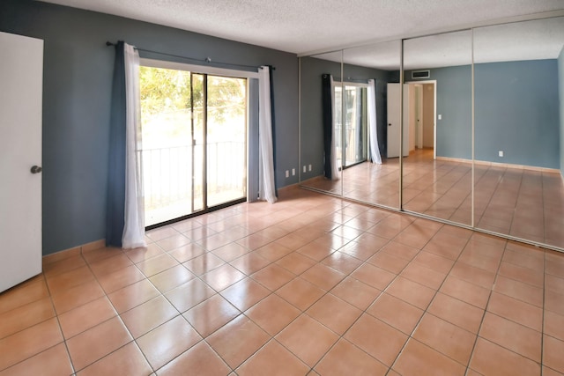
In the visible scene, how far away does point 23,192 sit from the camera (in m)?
2.48

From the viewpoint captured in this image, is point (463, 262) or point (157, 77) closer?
point (463, 262)

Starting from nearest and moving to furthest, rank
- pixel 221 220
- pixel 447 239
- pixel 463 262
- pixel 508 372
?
1. pixel 508 372
2. pixel 463 262
3. pixel 447 239
4. pixel 221 220

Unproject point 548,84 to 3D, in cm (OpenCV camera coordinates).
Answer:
(324, -126, 355)

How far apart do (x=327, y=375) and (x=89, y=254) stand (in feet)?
9.03

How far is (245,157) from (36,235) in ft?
9.54

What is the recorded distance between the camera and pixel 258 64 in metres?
4.71

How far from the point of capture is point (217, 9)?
9.82 ft

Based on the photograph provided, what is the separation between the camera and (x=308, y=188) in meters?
5.71

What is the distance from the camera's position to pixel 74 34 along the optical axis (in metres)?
2.87

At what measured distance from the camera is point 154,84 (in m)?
3.63

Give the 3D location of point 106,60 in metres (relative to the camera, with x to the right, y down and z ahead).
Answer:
(-1.86, -1.35, 3.09)

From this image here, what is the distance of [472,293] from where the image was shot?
234cm

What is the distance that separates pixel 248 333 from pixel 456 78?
13.5ft

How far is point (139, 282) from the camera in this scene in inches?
102

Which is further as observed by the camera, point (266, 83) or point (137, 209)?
point (266, 83)

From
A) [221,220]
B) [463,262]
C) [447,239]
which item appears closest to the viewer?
[463,262]

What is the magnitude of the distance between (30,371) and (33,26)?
111 inches

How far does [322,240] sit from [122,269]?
6.86ft

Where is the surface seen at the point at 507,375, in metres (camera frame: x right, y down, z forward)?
(1.21, 1.01, 1.58)

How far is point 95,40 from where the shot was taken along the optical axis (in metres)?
3.01

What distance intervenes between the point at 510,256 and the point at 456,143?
69.9 inches

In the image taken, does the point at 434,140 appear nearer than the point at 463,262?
No
